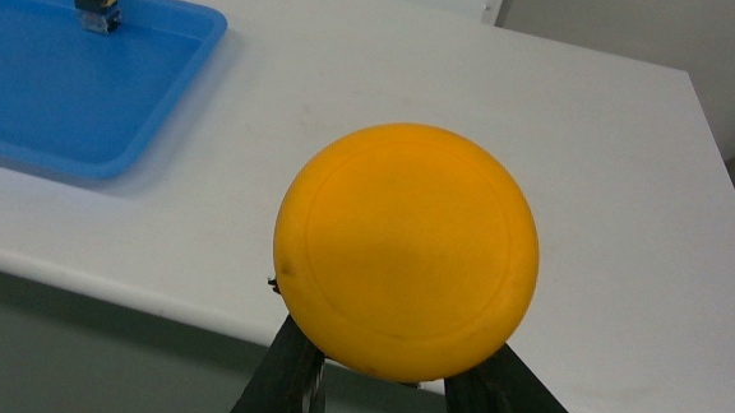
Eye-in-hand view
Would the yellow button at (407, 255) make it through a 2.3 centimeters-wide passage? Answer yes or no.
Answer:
no
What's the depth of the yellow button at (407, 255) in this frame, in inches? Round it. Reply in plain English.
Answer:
The depth of the yellow button at (407, 255) is 3 inches.
